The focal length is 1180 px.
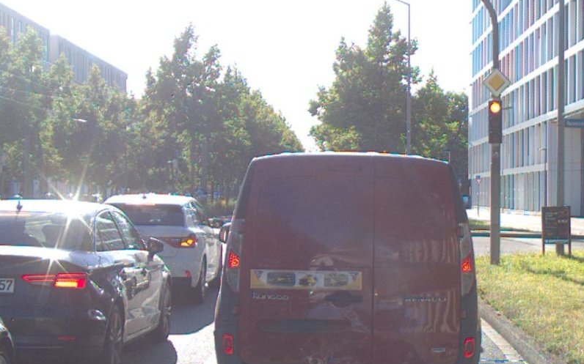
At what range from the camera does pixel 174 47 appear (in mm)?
69655

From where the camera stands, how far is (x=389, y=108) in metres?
66.8

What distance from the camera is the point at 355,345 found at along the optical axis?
24.3 feet

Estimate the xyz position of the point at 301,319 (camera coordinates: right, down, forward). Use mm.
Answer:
(61, 824, 7424)

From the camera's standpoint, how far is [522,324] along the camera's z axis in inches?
518

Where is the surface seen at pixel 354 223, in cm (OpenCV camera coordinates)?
(39, 25, 747)

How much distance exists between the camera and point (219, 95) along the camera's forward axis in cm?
6852

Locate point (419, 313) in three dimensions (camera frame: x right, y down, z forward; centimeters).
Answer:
(81, 79, 746)

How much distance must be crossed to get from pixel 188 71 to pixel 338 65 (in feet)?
28.5

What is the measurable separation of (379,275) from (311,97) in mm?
62617

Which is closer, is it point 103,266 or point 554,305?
point 103,266

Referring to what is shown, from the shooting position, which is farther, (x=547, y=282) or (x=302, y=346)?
(x=547, y=282)

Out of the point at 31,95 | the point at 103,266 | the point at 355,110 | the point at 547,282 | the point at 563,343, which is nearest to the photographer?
the point at 103,266

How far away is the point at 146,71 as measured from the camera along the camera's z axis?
70.5 m

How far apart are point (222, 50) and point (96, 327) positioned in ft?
200

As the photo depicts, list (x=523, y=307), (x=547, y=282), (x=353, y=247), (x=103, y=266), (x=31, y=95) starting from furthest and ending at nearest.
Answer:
(x=31, y=95) > (x=547, y=282) > (x=523, y=307) > (x=103, y=266) > (x=353, y=247)

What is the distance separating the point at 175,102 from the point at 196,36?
4.12 meters

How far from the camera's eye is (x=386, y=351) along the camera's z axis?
7.43 metres

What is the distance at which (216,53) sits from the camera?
69585 mm

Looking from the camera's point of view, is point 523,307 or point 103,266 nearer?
point 103,266

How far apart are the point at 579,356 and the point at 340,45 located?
59767 mm

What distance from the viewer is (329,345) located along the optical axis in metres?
7.44

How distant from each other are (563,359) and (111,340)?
3923 millimetres
